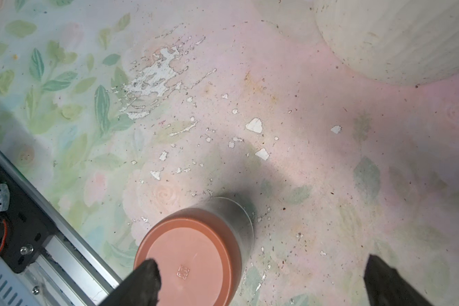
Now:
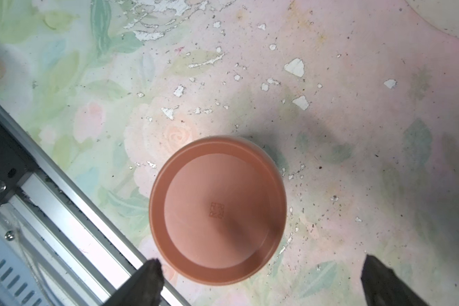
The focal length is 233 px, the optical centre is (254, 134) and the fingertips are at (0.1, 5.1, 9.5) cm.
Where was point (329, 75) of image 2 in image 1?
[283, 128]
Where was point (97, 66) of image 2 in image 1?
[101, 143]
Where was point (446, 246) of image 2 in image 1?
[408, 272]
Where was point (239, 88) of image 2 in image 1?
[210, 148]
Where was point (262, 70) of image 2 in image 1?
[228, 131]
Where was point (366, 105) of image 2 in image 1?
[318, 150]
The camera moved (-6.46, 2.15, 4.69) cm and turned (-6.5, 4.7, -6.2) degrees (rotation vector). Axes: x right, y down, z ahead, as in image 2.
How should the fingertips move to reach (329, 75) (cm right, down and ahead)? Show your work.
Same point in image 1: (283, 128)
Lens distortion: small
Without the rotation = (283, 128) rotated by (6.5, -4.7, 6.2) degrees = (266, 104)
Shift in x = 266 - 329 = -63 px
Pixels from centre = 266 - 254 = 12 px
Depth = (focal length · move right - pixels from centre · move ahead) / shift = (233 · (-6.46) - 12 · 4.69) / (-63) = (-1505.18 - 56.28) / (-63) = -1561.46 / (-63) = 24.8 cm
Right of the camera ≈ 7.9 cm
Down from the camera ≈ -5.9 cm
From the fingertips = (right, down, depth) - fingertips = (7.9, -5.9, 24.8) - (0.1, 5.1, 9.5) = (7.8, -11.0, 15.3) cm
Is that point where the fingertips would close? no
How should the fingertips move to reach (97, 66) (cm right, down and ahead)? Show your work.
Same point in image 1: (101, 143)
Lens distortion: small, but non-square pixels can throw off triangulation
Depth by eye ≈ 25.2 cm
Right of the camera ≈ -17.1 cm
Down from the camera ≈ -6.9 cm
From the fingertips = (right, down, depth) - fingertips = (-17.1, -6.9, 25.2) - (0.1, 5.1, 9.5) = (-17.2, -12.0, 15.7) cm
Is that point where the fingertips would close? no
